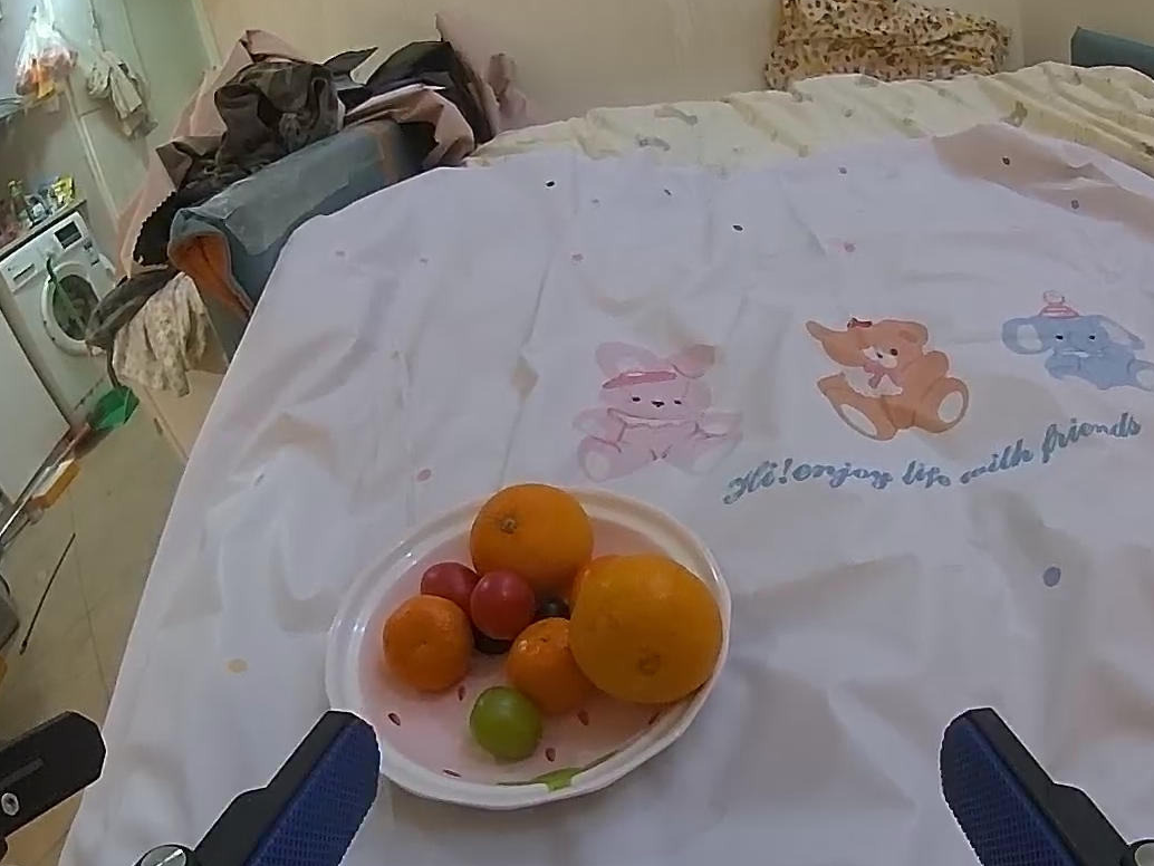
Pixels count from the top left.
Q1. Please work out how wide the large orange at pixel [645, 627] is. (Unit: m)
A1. Close to 0.061 m.

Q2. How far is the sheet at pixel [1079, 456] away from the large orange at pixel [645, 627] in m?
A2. 0.270 m

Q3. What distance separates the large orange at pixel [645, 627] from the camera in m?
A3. It's about 0.261 m away.

